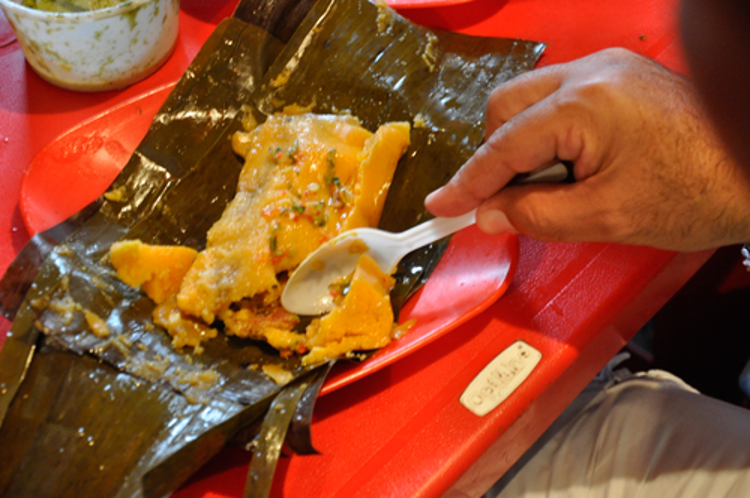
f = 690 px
How big is the white plastic spoon along its longest side?
a) 5.5 in
b) 3.0 in
Answer:
a) 5.5 in
To grasp the white paper label, what opening width is needed?
Answer:
0.6 in
For this image, determine the depth of the white paper label.
a) 28.5 in
b) 11.1 in
c) 45.6 in
d) 17.8 in
Answer:
b) 11.1 in
